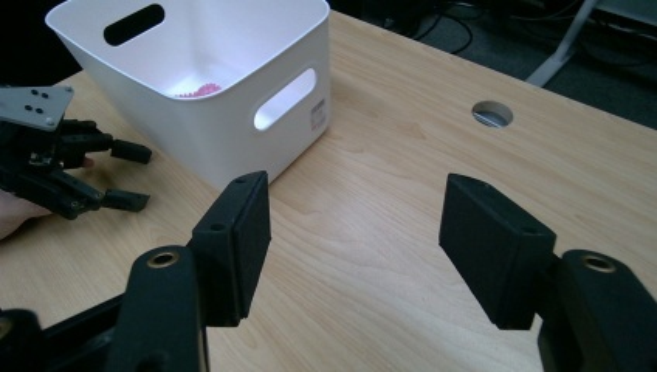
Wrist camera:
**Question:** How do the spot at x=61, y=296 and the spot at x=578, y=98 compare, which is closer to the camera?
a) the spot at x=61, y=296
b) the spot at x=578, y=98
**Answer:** a) the spot at x=61, y=296

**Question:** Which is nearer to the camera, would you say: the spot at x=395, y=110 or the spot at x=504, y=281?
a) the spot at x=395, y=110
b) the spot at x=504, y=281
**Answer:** b) the spot at x=504, y=281

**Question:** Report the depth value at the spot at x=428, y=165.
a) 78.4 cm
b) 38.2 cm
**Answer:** b) 38.2 cm

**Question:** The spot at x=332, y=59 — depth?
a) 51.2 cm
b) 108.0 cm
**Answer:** a) 51.2 cm

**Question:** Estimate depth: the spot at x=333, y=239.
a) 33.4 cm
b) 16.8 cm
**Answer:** a) 33.4 cm

